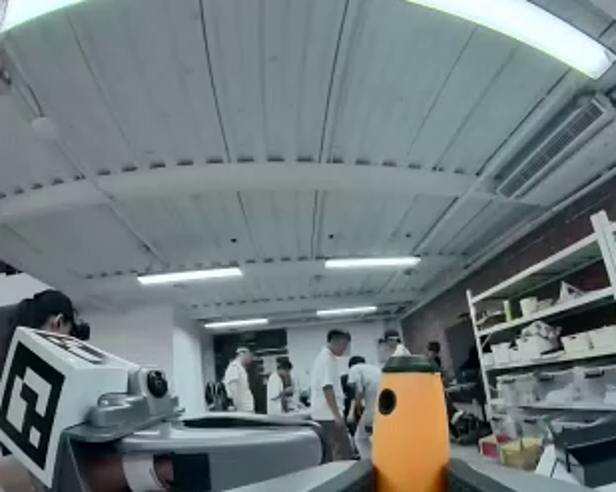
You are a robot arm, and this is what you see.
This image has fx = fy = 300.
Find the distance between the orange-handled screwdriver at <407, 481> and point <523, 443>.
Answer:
Around 3.19 meters.
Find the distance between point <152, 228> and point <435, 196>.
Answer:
Around 3.07 meters.
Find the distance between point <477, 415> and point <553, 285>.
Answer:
Around 2.29 meters.
